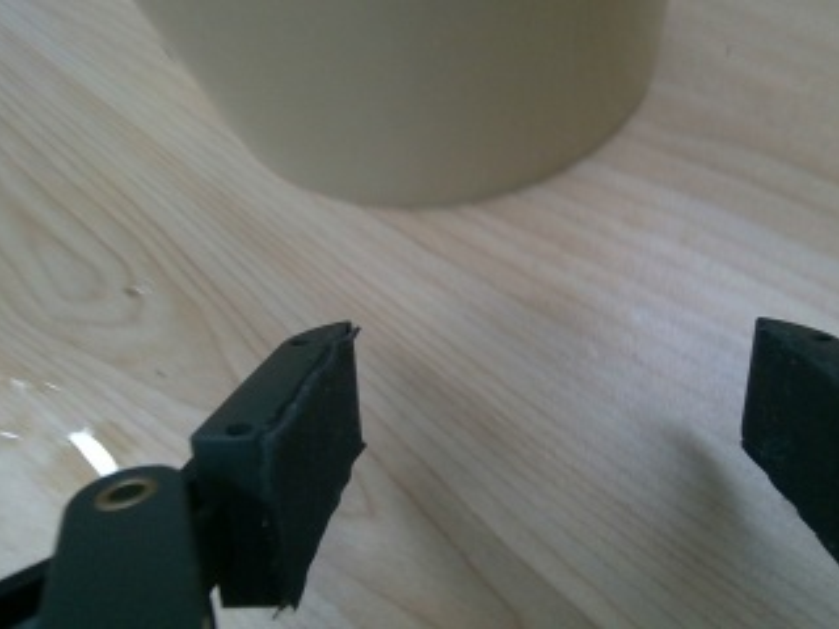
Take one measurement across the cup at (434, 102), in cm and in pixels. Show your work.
Actual size ≈ 10.7 cm
Opposite edges: (213, 102), (638, 102)
Apparent size = 638 − 213 = 425 px
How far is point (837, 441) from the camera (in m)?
0.073
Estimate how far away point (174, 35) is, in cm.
11.8
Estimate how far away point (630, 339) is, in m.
0.127
